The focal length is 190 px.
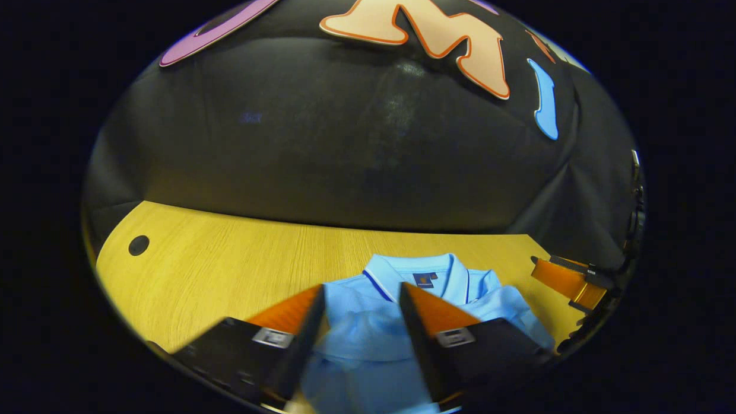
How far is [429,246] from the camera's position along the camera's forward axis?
309mm

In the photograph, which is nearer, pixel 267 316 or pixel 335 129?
pixel 267 316

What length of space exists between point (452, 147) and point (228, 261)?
35.7 centimetres

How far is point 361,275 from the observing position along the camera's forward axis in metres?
0.218

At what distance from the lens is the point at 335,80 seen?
0.175 meters

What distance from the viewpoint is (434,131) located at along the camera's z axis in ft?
0.777

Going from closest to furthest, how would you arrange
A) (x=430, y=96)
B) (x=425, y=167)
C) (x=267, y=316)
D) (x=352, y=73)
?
(x=267, y=316) → (x=352, y=73) → (x=430, y=96) → (x=425, y=167)

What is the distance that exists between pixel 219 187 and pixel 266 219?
98 mm

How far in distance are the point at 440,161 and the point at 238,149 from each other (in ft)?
0.938

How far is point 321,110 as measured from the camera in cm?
19.3

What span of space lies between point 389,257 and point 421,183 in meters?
0.135

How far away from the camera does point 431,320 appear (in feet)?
0.264

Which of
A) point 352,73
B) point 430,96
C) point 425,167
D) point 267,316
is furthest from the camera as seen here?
point 425,167

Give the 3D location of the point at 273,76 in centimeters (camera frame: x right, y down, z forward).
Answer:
(-11.0, -17.6, 15.2)

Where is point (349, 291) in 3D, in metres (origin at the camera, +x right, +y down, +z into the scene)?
(-0.020, 0.102, 0.183)

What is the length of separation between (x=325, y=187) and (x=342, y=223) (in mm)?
76

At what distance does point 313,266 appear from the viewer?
213 mm

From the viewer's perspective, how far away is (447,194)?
0.306 metres

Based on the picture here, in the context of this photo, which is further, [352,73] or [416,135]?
[416,135]

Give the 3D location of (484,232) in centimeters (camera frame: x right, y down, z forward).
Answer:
(28.1, 7.0, 39.5)

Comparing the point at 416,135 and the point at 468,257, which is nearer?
the point at 416,135

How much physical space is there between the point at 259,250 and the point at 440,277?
0.255 metres

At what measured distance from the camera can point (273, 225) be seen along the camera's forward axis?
0.265 meters
